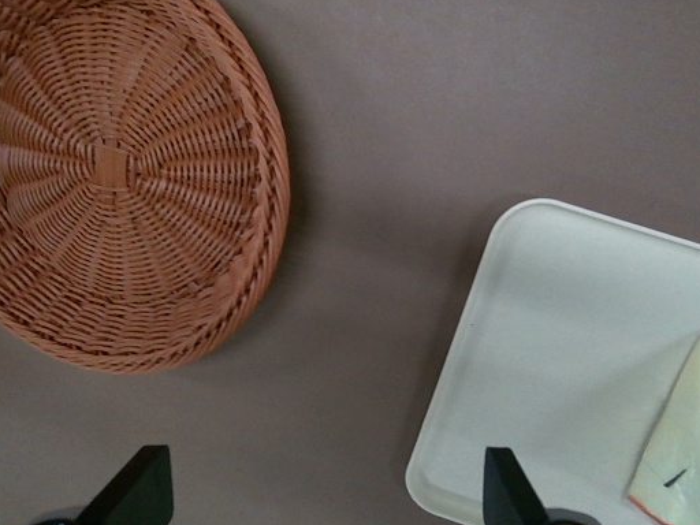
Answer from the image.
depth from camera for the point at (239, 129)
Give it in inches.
Looks like 14.6in.
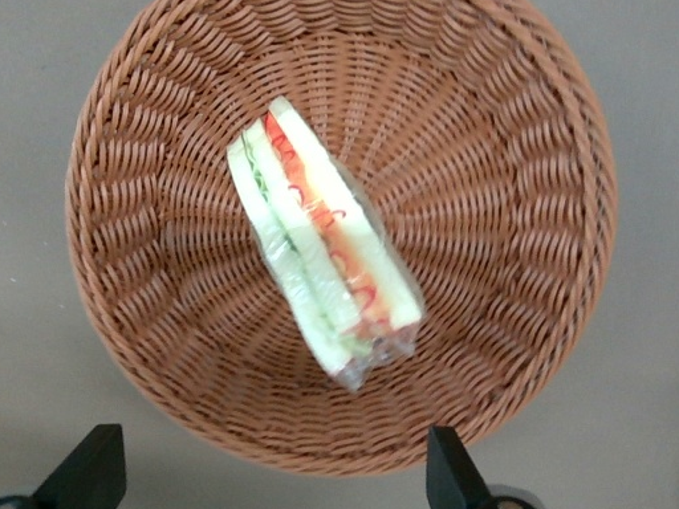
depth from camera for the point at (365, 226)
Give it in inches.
Looks like 9.0in.
